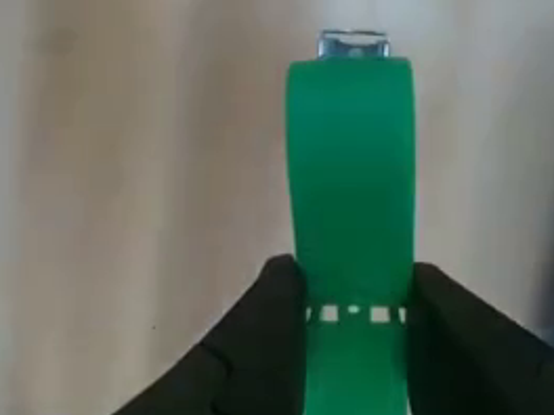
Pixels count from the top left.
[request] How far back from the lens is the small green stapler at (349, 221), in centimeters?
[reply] 8.9
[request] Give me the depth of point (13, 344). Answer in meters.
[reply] 0.223
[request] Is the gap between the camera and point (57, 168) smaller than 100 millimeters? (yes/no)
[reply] No
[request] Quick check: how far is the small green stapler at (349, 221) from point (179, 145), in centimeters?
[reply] 12.8
